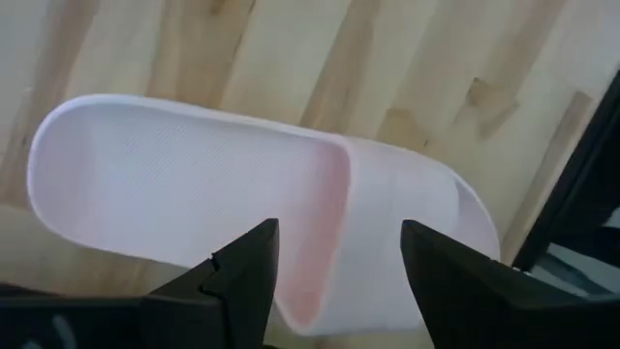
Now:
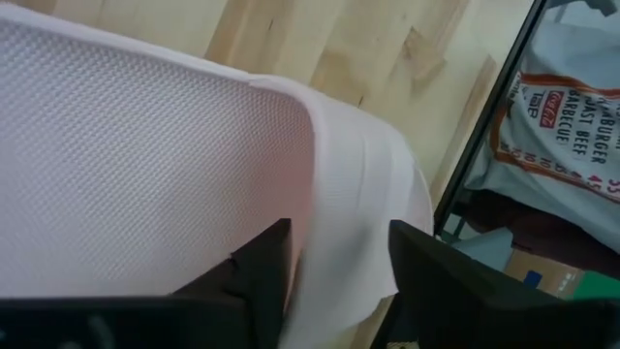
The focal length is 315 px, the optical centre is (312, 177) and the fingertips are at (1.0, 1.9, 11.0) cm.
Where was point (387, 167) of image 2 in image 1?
[424, 193]
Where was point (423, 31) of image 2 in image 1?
[489, 79]
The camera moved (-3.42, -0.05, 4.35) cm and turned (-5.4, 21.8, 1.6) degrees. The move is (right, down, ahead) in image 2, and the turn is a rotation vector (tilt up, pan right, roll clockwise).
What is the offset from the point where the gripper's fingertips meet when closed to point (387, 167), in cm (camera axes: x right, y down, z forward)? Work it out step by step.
In image 1: (424, 193)
Lens distortion: small
Corrected for the turn = (424, 193) rotated by (5.4, -21.8, -1.6) degrees = (300, 162)
Parallax in x = 300 - 387 = -87 px
Pixels from centre = 300 - 312 = -12 px
Depth = (focal length * move right - pixels from centre * move ahead) / parallax = (315 * (-3.42) - (-12) * 4.35) / (-87) = (-1077.3 - (-52.2)) / (-87) = -1025.1 / (-87) = 11.8 cm
Right of the camera = (x - centre x) * depth / focal length = (387 - 312) * 11.8 / 315 = 2.8 cm
Down from the camera = (y - centre y) * depth / focal length = (167 - 177) * 11.8 / 315 = -0.4 cm
Offset = (right, down, depth) - fingertips = (2.8, -0.4, 11.8) - (1.0, 1.9, 11.0) = (1.8, -2.3, 0.8) cm
Between the fingers? no
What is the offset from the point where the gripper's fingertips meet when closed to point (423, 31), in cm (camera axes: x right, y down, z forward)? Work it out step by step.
In image 1: (489, 79)
Lens distortion: small
Corrected for the turn = (489, 79) rotated by (5.4, -21.8, -1.6) degrees = (354, 56)
Parallax in x = 354 - 423 = -69 px
Pixels from centre = 354 - 312 = 42 px
Depth = (focal length * move right - pixels from centre * move ahead) / parallax = (315 * (-3.42) - 42 * 4.35) / (-69) = (-1077.3 - 182.7) / (-69) = -1260 / (-69) = 18.3 cm
Right of the camera = (x - centre x) * depth / focal length = (423 - 312) * 18.3 / 315 = 6.4 cm
Down from the camera = (y - centre y) * depth / focal length = (31 - 177) * 18.3 / 315 = -8.5 cm
Offset = (right, down, depth) - fingertips = (6.4, -8.5, 18.3) - (1.0, 1.9, 11.0) = (5.4, -10.4, 7.3) cm
Between the fingers? no
